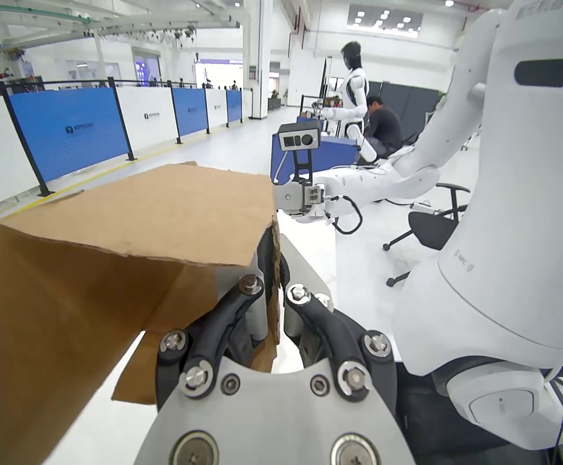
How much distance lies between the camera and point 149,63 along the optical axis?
513.0 cm

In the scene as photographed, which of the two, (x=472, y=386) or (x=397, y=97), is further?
(x=397, y=97)

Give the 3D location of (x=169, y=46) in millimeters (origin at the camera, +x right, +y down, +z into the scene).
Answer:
(-2856, -5243, 5408)

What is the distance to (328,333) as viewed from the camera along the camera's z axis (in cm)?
7.2

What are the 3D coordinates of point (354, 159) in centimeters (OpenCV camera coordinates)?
(59.0, -58.2, 153.3)

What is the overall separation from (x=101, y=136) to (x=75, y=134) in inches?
14.32

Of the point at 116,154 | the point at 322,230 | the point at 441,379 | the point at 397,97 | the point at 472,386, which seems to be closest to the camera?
the point at 472,386

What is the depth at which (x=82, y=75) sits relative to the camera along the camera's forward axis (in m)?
4.129

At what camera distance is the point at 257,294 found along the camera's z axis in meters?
0.090

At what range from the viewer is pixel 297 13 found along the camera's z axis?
5540mm

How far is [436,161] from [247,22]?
725.1 cm

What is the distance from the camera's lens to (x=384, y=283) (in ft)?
4.923

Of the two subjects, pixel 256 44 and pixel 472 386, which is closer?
pixel 472 386

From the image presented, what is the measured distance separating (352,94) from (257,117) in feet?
18.020

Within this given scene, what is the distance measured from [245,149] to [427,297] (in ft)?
14.586

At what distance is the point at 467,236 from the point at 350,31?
775.1 centimetres

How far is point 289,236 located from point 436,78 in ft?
24.961

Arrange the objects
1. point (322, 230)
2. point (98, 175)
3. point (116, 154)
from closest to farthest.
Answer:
point (322, 230), point (98, 175), point (116, 154)

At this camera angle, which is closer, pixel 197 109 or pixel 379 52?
pixel 197 109

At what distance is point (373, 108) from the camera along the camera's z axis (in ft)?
9.496

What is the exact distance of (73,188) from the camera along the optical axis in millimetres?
2360

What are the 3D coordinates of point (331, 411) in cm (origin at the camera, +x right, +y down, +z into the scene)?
(1.5, 4.5, 5.3)

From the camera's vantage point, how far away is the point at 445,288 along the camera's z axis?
30.5cm
